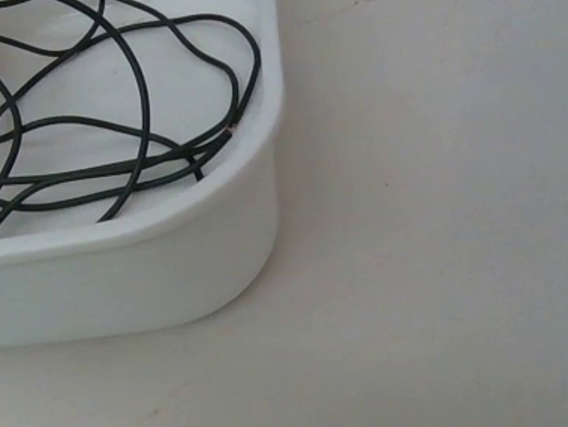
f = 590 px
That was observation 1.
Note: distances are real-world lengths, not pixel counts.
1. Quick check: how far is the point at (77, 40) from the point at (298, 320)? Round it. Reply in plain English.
About 22 cm apart.
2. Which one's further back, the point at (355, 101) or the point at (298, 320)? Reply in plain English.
The point at (355, 101), it's more distant.
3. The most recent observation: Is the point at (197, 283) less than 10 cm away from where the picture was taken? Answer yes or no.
No
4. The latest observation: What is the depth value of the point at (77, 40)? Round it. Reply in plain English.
32 cm, roughly.
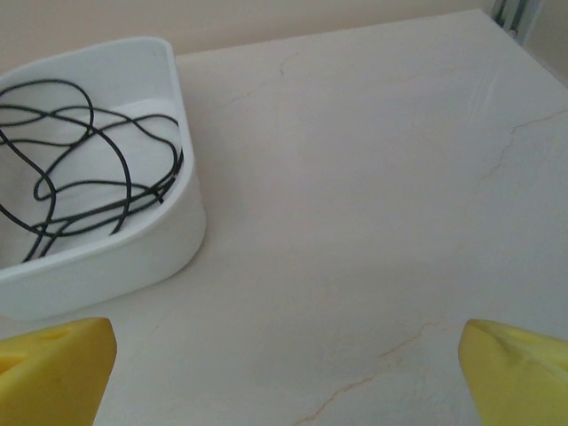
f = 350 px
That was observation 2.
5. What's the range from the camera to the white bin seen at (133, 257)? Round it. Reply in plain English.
Roughly 18 cm.
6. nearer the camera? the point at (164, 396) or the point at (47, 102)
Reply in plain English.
The point at (164, 396) is the nearer one.
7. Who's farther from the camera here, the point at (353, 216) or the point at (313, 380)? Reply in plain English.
The point at (353, 216) lies farther out.
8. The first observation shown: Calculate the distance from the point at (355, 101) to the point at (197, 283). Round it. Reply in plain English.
My estimate is 13 cm.
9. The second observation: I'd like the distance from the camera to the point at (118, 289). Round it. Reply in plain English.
Around 20 cm.
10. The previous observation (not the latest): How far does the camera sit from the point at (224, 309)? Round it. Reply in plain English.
Estimated at 20 cm.
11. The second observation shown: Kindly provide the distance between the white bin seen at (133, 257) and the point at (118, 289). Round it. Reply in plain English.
It's about 4 cm.
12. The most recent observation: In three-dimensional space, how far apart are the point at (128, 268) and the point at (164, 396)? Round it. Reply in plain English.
Around 7 cm, point to point.
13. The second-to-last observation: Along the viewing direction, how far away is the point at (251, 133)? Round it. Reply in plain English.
About 15 cm from the camera.
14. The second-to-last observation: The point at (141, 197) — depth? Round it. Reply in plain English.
Close to 23 cm.
